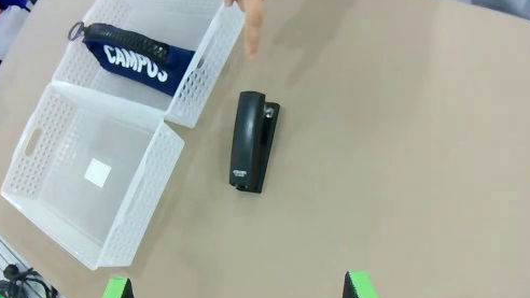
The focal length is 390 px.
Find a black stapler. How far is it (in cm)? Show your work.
Pixel: (253, 140)
Opposite edges: (244, 190), (261, 92)
Span in pixels = √((261 − 244)² + (190 − 92)²) = 99 px
Physical span ≈ 11.5 cm
Depth = focal length × physical span / span in pixels = 390 × 11.5 / 99 = 45.3 cm
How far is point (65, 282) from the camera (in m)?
0.573
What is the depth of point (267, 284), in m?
0.437
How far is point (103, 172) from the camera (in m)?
0.596
